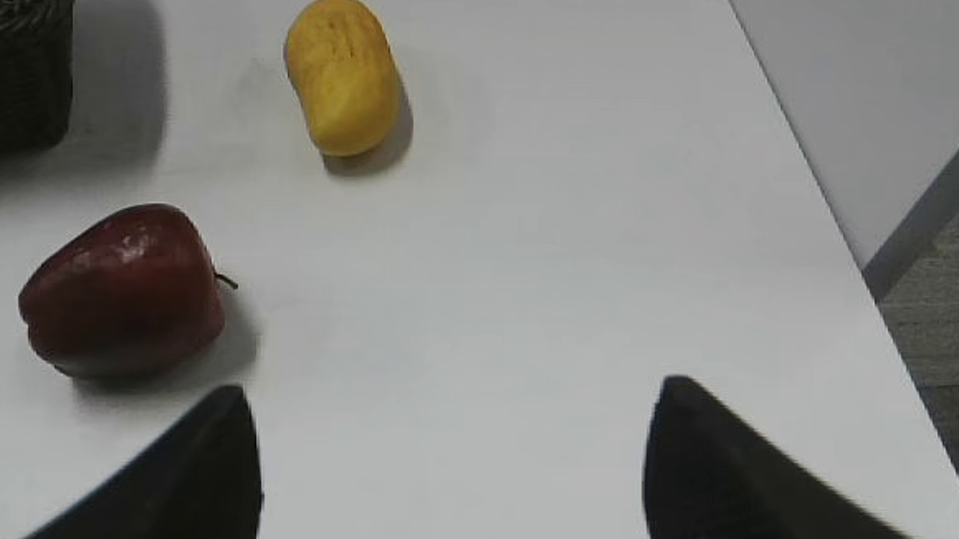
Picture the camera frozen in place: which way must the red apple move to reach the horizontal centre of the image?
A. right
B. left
A
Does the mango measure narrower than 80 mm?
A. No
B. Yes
B
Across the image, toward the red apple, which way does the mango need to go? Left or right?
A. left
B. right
A
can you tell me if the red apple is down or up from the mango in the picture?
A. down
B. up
A
